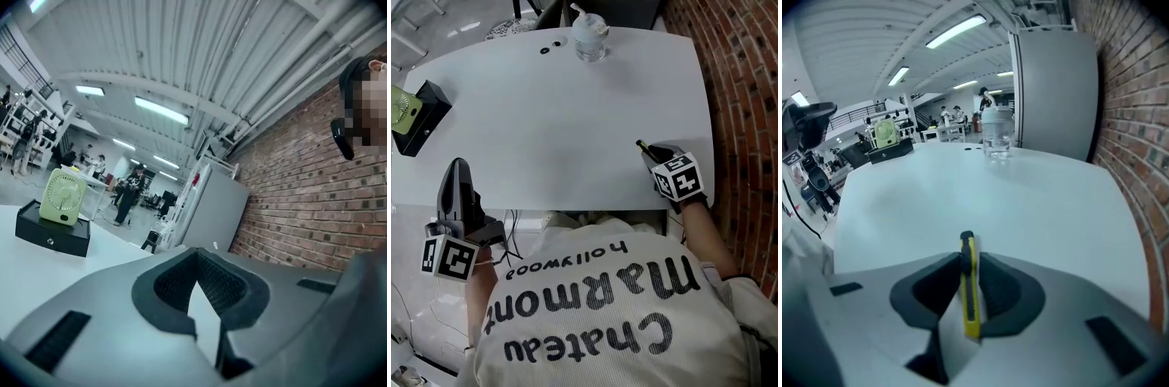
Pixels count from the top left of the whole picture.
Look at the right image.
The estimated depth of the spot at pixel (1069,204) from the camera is 16.4 centimeters.
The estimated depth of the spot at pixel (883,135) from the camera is 51.2 centimeters.
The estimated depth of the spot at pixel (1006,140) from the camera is 32.0 centimeters.
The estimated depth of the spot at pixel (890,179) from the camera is 30.4 centimeters.
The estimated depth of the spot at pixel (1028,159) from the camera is 32.4 centimeters.
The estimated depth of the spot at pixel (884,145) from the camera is 52.8 centimeters.
